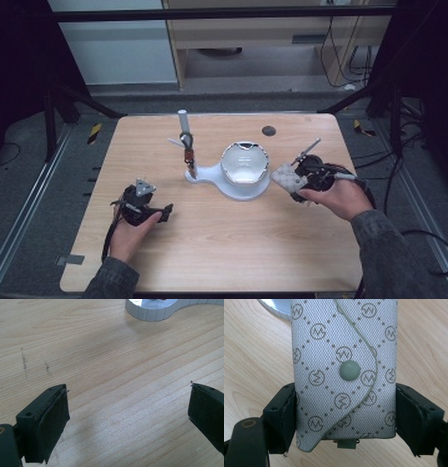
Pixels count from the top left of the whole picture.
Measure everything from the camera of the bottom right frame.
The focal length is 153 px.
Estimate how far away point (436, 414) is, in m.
0.063
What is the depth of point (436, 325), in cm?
20.9
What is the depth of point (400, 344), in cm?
20.3
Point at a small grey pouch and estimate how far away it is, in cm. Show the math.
Location: (344, 369)
Endpoints: (295, 375), (395, 375)
Apparent size = 395 - 295 = 100 px
Actual size ≈ 5.3 cm
Depth = focal length * actual size / apparent size = 153 * 5.3 / 100 = 8.1 cm
